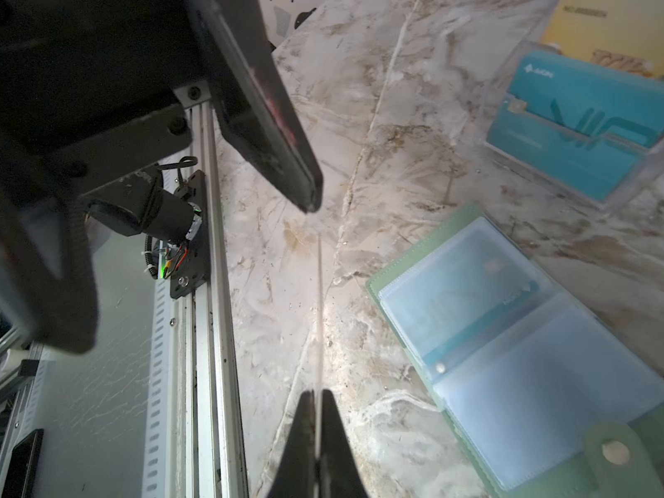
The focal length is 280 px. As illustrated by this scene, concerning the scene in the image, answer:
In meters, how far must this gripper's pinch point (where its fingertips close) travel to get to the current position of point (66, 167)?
0.12

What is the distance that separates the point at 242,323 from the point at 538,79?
0.32 meters

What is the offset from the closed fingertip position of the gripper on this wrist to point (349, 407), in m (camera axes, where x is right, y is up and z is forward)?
(0.019, -0.066, 0.125)

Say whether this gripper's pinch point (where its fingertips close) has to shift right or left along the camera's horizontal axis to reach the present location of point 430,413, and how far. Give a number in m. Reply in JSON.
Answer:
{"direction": "right", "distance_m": 0.073}

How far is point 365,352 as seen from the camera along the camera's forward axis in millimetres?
229

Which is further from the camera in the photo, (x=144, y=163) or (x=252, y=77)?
(x=144, y=163)

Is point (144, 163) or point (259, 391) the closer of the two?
point (144, 163)

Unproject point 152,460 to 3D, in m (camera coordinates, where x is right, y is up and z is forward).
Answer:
(-0.196, -0.215, 0.295)

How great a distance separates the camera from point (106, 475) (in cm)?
32.3

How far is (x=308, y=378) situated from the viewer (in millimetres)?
244

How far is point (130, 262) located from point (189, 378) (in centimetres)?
27.8

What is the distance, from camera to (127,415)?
341mm

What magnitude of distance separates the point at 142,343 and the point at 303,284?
269 mm

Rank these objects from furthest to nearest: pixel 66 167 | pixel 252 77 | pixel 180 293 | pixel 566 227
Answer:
pixel 180 293 → pixel 566 227 → pixel 66 167 → pixel 252 77

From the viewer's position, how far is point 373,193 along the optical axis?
0.28 meters

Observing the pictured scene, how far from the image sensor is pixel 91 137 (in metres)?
0.09

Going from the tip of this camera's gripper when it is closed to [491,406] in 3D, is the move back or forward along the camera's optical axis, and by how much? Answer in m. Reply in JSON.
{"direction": "forward", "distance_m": 0.081}

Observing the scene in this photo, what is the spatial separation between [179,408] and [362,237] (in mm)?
266

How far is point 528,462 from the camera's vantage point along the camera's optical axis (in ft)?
0.53

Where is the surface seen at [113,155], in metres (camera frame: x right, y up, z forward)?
(-0.085, 0.034, 0.103)

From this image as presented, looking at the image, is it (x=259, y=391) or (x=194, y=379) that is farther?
(x=194, y=379)

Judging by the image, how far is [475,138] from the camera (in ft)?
0.81

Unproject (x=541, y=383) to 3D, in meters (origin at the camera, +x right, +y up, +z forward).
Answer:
(0.119, -0.072, 0.168)

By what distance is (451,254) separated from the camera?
21.4cm

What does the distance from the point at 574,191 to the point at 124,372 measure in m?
0.52

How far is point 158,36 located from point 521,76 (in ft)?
0.72

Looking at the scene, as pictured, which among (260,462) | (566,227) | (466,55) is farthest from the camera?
(466,55)
